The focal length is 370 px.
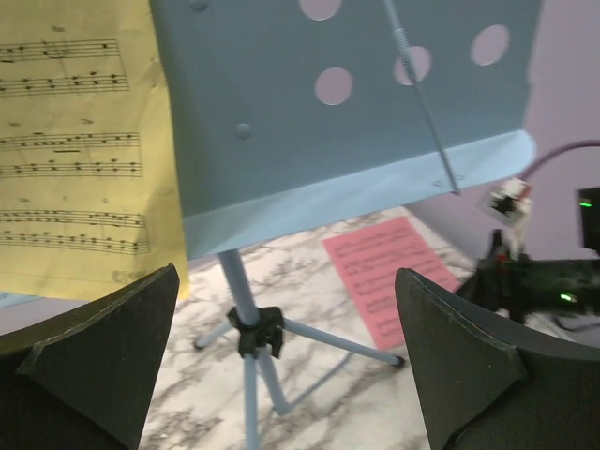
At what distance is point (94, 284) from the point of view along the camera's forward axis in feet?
0.674

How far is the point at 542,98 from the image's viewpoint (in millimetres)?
535

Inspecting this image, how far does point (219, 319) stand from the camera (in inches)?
27.96

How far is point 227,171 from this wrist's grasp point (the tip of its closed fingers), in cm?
9.4

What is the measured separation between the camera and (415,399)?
1.855 ft

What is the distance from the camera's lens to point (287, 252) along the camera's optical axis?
32.51 inches

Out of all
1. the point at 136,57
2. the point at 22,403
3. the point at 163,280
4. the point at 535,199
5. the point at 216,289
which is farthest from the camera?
the point at 216,289

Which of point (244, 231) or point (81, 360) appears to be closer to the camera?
point (81, 360)

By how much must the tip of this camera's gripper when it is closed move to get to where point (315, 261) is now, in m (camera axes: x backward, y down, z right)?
(-0.649, 0.049, 0.033)

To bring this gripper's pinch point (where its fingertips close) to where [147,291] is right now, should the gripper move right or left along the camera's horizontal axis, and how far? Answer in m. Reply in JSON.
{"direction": "left", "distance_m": 0.044}

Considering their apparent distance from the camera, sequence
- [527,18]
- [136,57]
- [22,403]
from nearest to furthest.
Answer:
1. [22,403]
2. [136,57]
3. [527,18]

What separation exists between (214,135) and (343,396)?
0.506 metres

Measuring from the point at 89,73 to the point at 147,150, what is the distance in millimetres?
41

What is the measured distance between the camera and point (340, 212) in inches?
8.51

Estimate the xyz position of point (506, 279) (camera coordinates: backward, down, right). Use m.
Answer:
(-0.364, 0.050, 0.203)

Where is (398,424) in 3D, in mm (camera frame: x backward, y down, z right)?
(-541, 289, 142)

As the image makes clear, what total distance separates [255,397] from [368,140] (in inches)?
11.62

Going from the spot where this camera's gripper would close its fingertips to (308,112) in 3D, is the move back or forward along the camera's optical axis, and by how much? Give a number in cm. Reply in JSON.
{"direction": "forward", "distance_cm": 5.1}

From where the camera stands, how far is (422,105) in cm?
20.5

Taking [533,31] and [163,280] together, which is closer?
[163,280]

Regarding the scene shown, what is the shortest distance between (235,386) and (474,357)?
0.593 m

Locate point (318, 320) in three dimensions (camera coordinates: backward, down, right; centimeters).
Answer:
(-68.8, 16.9, 2.8)

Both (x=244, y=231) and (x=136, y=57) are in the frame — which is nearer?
(x=136, y=57)

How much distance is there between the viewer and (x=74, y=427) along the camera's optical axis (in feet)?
0.270

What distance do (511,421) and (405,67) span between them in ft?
0.534

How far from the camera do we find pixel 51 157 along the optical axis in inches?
7.36
